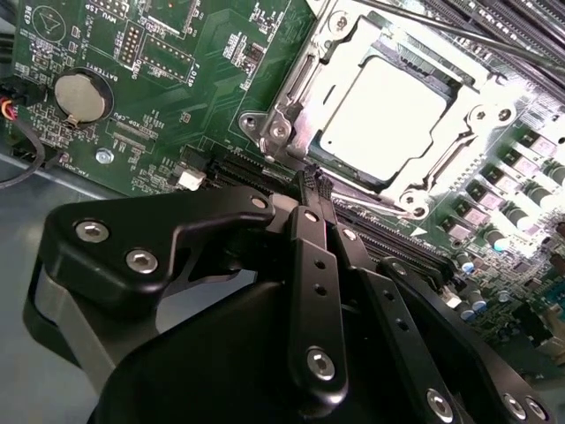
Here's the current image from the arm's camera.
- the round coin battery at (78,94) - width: 23 mm.
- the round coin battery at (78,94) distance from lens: 141 mm.
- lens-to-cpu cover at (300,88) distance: 138 mm.
